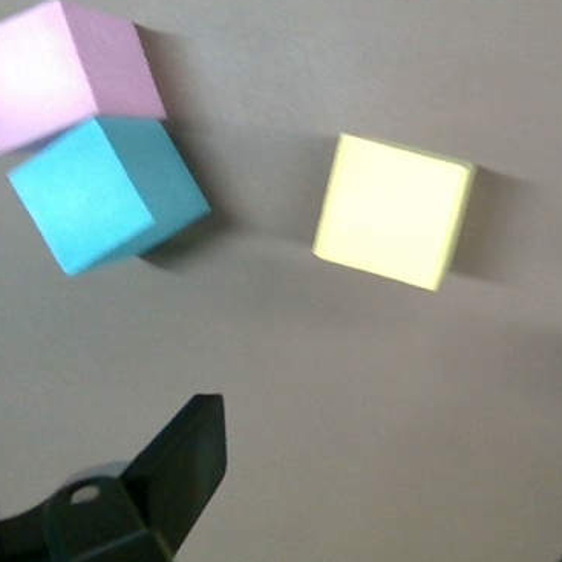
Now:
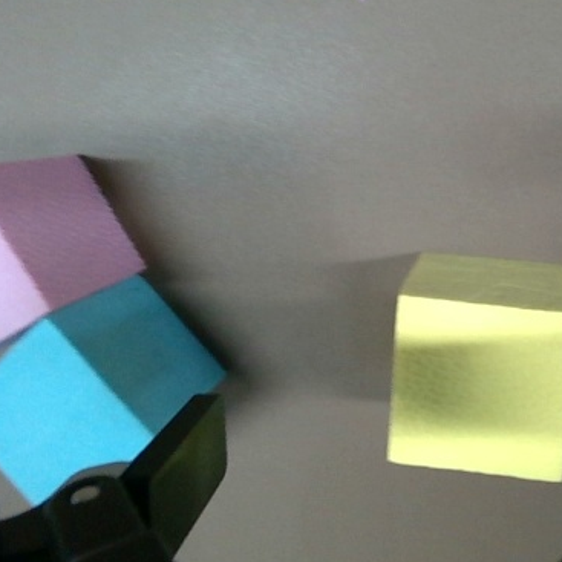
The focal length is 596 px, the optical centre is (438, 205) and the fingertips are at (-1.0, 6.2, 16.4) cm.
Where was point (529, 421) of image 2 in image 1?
[418, 241]
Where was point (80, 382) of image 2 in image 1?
[107, 168]
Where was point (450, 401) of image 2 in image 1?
[366, 218]
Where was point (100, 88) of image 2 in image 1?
out of view
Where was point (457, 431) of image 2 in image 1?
[367, 240]
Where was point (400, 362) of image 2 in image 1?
[335, 182]
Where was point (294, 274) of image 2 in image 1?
[274, 140]
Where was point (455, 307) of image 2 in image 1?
[380, 150]
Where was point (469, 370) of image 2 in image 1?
[383, 197]
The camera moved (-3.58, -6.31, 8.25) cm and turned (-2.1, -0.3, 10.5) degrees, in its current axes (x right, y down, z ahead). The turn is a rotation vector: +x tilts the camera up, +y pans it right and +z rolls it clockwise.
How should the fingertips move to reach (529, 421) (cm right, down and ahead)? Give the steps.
Match in image 1: (418, 241)
Lens distortion: small
Without the rotation = (418, 241) rotated by (2.1, 0.3, -10.5) degrees = (426, 222)
Disparity in y = 222 - 421 = -199 px
Pixels from centre = 222 - 205 = 17 px
Depth = (focal length · move down - pixels from centre · move ahead) / disparity = (596 · (-6.31) - 17 · 8.25) / (-199) = (-3760.76 - 140.25) / (-199) = -3901.01 / (-199) = 19.6 cm
Right of the camera = (x - centre x) · depth / focal length = (529 - 438) · 19.6 / 596 = 3.0 cm
Down from the camera = (y - centre y) · depth / focal length = (421 - 205) · 19.6 / 596 = 7.1 cm
From the fingertips = (right, down, depth) - fingertips = (3.0, 7.1, 19.6) - (-1.0, 6.2, 16.4) = (4.0, 0.9, 3.2) cm
If I closed now, would that point be between the fingertips? no
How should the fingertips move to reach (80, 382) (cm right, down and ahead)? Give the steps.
Match in image 1: (107, 168)
Lens distortion: small
Without the rotation = (107, 168) rotated by (2.1, 0.3, -10.5) degrees = (108, 207)
Disparity in y = 207 - 382 = -175 px
Pixels from centre = 207 - 205 = 2 px
Depth = (focal length · move down - pixels from centre · move ahead) / disparity = (596 · (-6.31) - 2 · 8.25) / (-175) = (-3760.76 - 16.5) / (-175) = -3777.26 / (-175) = 21.6 cm
Right of the camera ≈ -13.1 cm
Down from the camera ≈ 6.5 cm
From the fingertips = (right, down, depth) - fingertips = (-13.1, 6.5, 21.6) - (-1.0, 6.2, 16.4) = (-12.1, 0.3, 5.2) cm
If I closed now, would that point be between the fingertips? no
